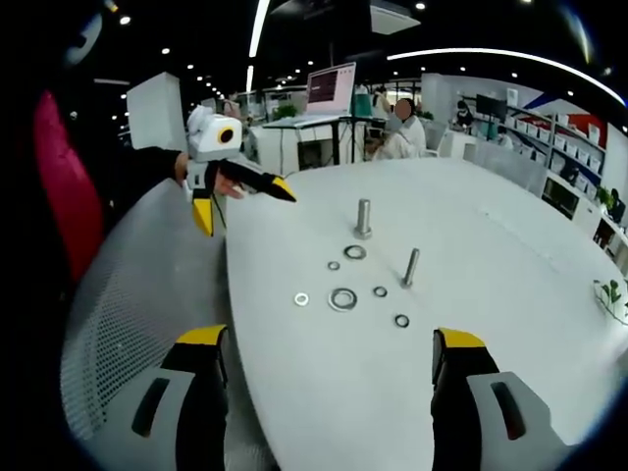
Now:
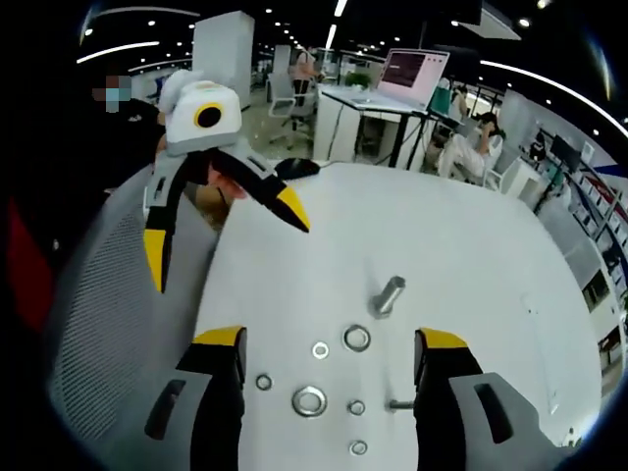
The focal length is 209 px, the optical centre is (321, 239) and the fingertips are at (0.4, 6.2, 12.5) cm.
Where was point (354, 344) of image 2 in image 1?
[355, 255]
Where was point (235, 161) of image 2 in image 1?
[239, 166]
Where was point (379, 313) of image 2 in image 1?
[363, 235]
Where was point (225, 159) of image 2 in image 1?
[231, 166]
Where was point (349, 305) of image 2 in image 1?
[340, 237]
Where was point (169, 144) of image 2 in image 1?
[199, 154]
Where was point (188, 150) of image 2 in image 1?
[209, 159]
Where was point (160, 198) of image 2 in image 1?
[199, 185]
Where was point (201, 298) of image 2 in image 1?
[227, 274]
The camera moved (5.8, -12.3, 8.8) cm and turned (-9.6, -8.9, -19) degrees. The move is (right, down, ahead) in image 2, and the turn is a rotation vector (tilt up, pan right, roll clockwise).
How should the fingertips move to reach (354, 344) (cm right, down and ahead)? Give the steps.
Same point in image 1: (355, 255)
Lens distortion: too large to triangulate
Estimated depth ~ 21.6 cm
Right of the camera ~ 3.7 cm
Down from the camera ~ 11.9 cm
Offset = (right, down, depth) - fingertips = (3.7, 11.9, 21.6) - (0.4, 6.2, 12.5) = (3.3, 5.7, 9.1) cm
Would the fingertips close on that exact spot? no
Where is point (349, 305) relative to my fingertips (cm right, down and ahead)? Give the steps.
Same point in image 1: (340, 237)
Lens distortion: small
With the camera's turn undone = (340, 237) rotated by (9.6, 8.9, 19) degrees = (379, 214)
Shift in y = 214 - 305 = -91 px
Pixels from centre = 214 - 239 = -25 px
Depth = (focal length * move down - pixels from centre * move ahead) / shift = (209 * (-12.3) - (-25) * 8.8) / (-91) = (-2570.7 - (-220)) / (-91) = -2350.7 / (-91) = 25.8 cm
Right of the camera ~ 3.6 cm
Down from the camera ~ 8.5 cm
Offset = (right, down, depth) - fingertips = (3.6, 8.5, 25.8) - (0.4, 6.2, 12.5) = (3.2, 2.3, 13.3) cm
Would the fingertips close on that exact spot? no
